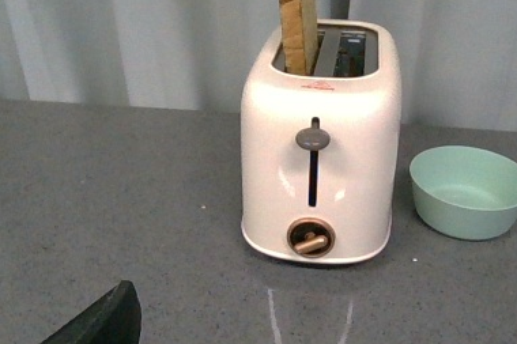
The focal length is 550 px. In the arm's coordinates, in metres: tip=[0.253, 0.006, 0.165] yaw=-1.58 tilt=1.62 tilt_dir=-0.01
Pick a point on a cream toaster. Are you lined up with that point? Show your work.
Cream toaster: at (320, 133)
Where the gripper would land, going straight down: below the picture
Error right in the picture ≈ 0.006 m
Error up in the picture ≈ 0.279 m
Picture right, in the arm's axes = (cos(yaw), sin(yaw)) = (cos(-1.58), sin(-1.58)) = (-0.009, -1.000)
Picture up, in the arm's axes = (-sin(yaw), cos(yaw)) = (1.000, -0.009)
Move = error right × picture right + error up × picture up = 0.006 × (-0.009, -1.000) + 0.279 × (1.000, -0.009) = (0.279, -0.009) m
New position = tip + move = (0.253, 0.006) + (0.279, -0.009) = (0.532, -0.003) m
Length of the move = √(0.279² + (-0.009)²) = 0.279 m
Lined up (within 0.02 m)? 0.279 ≥ 0.02, so no
